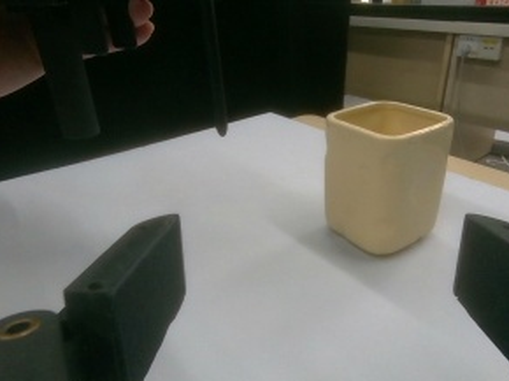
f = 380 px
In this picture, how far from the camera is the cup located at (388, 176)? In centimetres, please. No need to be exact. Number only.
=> 29
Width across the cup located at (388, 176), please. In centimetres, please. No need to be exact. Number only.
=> 10
